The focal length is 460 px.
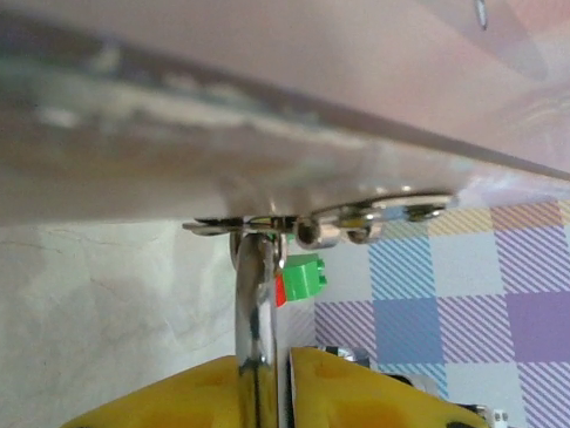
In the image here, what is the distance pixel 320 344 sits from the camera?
68.1 cm

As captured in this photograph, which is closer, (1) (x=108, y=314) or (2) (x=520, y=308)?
(1) (x=108, y=314)

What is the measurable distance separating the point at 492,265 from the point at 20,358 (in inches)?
24.98

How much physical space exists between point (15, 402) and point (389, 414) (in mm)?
127

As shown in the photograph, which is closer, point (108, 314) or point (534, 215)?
point (108, 314)

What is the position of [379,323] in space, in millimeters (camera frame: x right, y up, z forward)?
(134, -155, 670)

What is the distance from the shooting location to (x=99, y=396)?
7.11 inches

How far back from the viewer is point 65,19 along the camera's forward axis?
32 millimetres

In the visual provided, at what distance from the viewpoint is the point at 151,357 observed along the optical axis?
0.220m

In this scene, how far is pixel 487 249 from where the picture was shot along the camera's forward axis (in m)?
0.664

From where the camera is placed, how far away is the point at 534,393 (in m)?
0.601

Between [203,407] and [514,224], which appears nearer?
[203,407]

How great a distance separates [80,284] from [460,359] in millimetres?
579

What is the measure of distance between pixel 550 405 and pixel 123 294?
1.957ft

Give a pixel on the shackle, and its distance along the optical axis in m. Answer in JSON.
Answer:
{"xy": [253, 304], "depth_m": 0.065}

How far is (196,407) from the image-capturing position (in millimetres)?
70

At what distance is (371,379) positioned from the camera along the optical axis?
7.6 cm

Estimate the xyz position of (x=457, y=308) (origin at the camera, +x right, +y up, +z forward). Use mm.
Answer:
(238, -131, 651)
